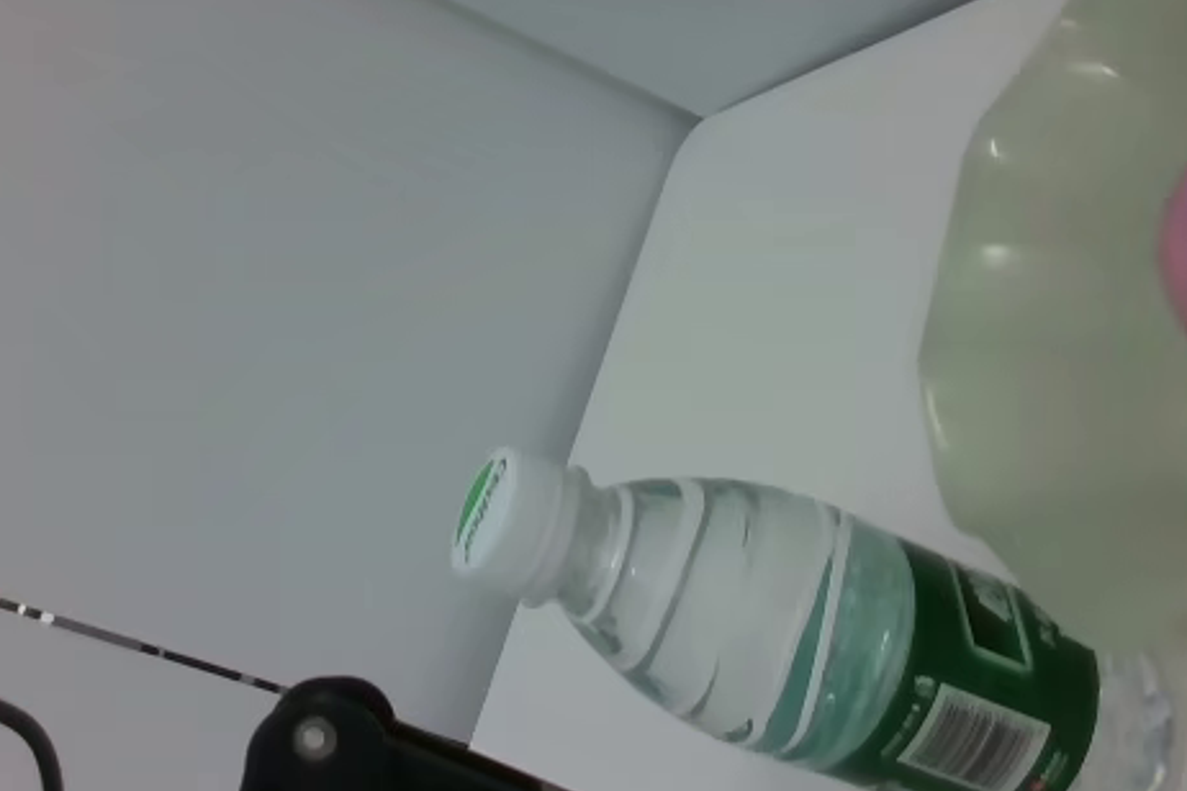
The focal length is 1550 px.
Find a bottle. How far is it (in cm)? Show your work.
Location: (787, 627)
Endpoints: (461, 516), (1166, 756)
Size in pixels = √((1166 - 461)² + (756 - 516)²) = 745 px
Physical size ≈ 17.7 cm
Depth = focal length × physical size / size in pixels = 1550 × 17.7 / 745 = 36.8 cm
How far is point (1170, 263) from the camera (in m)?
0.359
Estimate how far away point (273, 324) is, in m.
0.777
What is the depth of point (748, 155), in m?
0.753
